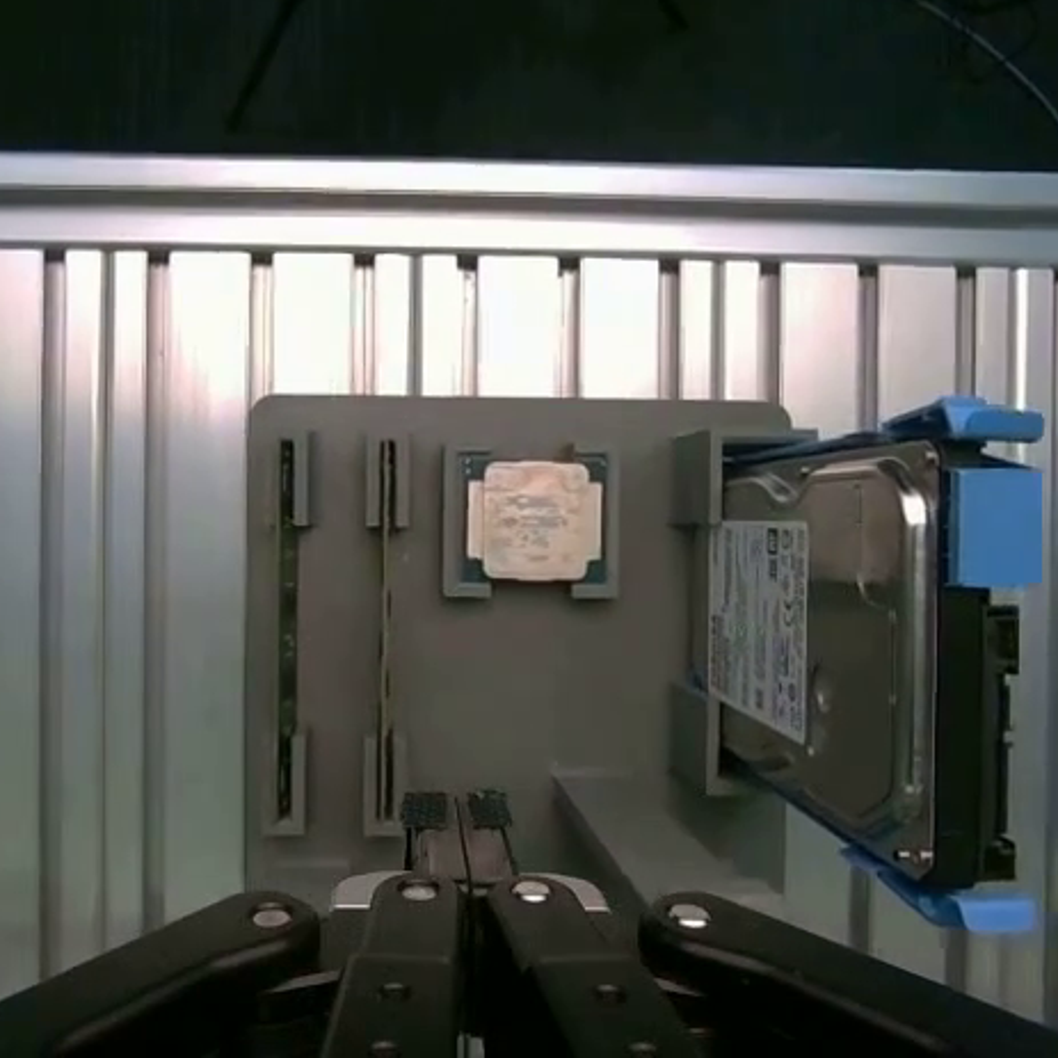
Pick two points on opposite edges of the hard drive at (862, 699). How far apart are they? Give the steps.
Real size ≈ 10.0 cm
Edges: (862, 446), (862, 848)
Size in pixels = 848 − 446 = 402 px
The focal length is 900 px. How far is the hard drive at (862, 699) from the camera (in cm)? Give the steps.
Distance from the camera = focal length × real size ÷ size in pixels = 900 × 10.0 ÷ 402 = 22.4 cm
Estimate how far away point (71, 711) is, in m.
0.344
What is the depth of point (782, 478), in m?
0.269
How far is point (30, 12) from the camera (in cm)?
118.0
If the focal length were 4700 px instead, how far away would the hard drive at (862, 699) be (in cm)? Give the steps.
Distance from the camera = focal length × real size ÷ size in pixels = 4700 × 10.0 ÷ 402 = 116.9 cm
